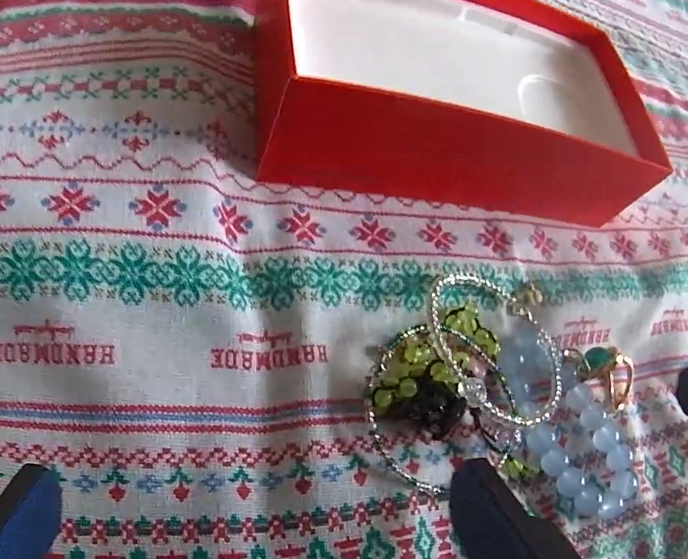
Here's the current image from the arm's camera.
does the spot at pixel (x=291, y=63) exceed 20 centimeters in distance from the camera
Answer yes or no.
no

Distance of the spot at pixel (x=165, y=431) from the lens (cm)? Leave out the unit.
14.4

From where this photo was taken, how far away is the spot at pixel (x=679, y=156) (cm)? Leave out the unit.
30.4

